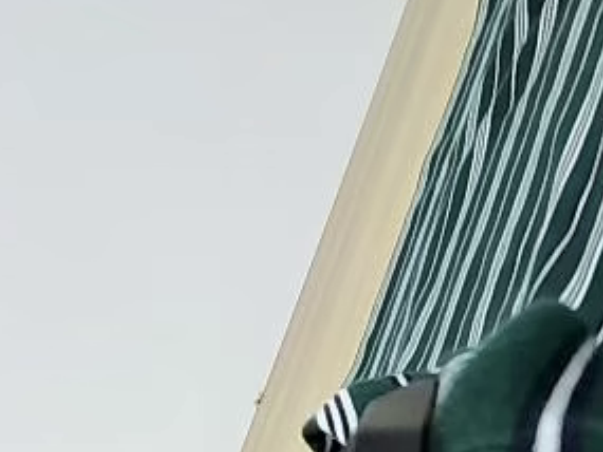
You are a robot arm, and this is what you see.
Query: how much behind the sleeve at 591,440 is the spot at 166,193
Result: 66.7 cm
Query: Compute the norm of the vector from the spot at 170,387 to the sleeve at 591,440.
Result: 69.0 cm
Query: From the viewpoint of this shot, is the spot at 375,96 under 200 cm away?
Result: Yes
